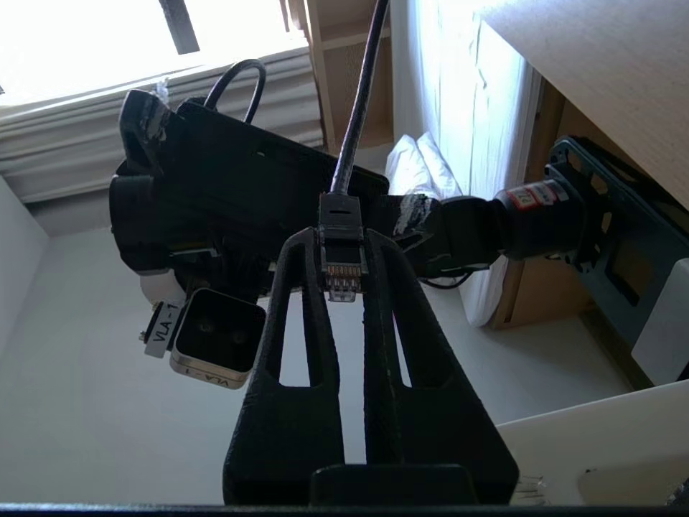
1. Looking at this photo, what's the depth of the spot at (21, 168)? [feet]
Approx. 7.7 ft
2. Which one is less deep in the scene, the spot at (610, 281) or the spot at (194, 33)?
The spot at (610, 281)
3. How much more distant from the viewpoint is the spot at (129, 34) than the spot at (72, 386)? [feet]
Approx. 1.0 ft
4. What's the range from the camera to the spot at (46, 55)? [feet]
Approx. 7.3 ft
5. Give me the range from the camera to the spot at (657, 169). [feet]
Approx. 1.2 ft
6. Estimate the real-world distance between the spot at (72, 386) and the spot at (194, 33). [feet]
Approx. 5.9 ft
